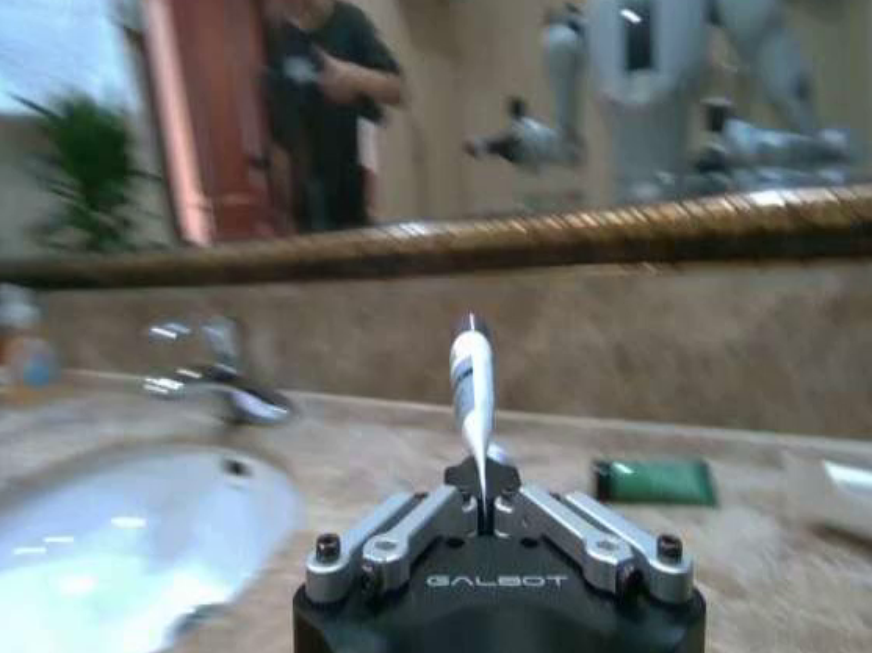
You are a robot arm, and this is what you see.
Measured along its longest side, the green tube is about 9.7 cm.
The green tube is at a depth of 43.3 cm.
